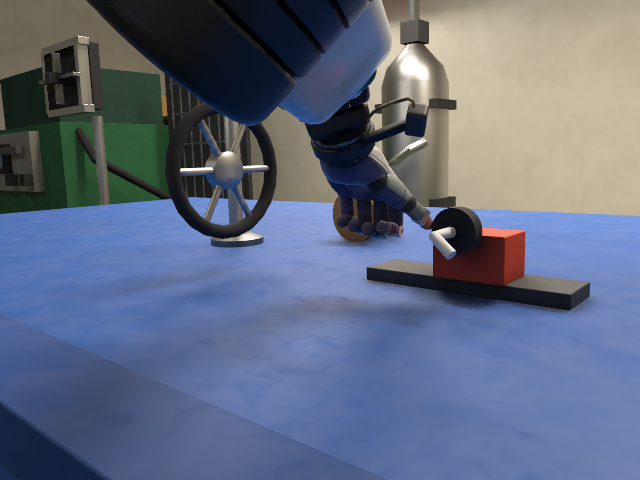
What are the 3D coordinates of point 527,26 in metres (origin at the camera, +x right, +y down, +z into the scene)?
(1.951, -2.007, 5.149)

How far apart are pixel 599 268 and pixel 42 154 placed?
185.63 inches

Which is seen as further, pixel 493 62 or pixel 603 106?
pixel 493 62

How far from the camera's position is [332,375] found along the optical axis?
0.416 metres

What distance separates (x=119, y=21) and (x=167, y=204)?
2.059 meters

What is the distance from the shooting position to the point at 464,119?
18.636ft

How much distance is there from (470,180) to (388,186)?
17.702ft

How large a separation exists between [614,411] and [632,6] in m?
5.295

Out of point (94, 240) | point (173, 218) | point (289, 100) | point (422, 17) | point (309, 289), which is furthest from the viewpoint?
point (422, 17)

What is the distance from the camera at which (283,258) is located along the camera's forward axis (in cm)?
91.0

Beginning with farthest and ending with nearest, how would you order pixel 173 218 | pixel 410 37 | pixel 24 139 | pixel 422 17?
pixel 422 17
pixel 24 139
pixel 410 37
pixel 173 218

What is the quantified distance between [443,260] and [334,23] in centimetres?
49.3

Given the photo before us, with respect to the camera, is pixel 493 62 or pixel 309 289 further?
pixel 493 62

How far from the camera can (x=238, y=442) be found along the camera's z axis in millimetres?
243

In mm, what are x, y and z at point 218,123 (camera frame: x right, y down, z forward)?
(-792, -910, 4276)

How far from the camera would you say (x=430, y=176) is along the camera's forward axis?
13.553ft

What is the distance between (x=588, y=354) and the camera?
443mm

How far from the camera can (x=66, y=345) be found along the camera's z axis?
0.380 meters

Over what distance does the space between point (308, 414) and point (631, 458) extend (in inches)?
7.26

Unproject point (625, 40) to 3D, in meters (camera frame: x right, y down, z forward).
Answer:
(2.590, -1.691, 4.643)

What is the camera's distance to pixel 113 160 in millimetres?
4641

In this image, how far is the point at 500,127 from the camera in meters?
5.444

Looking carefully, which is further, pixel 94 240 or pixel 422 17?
pixel 422 17
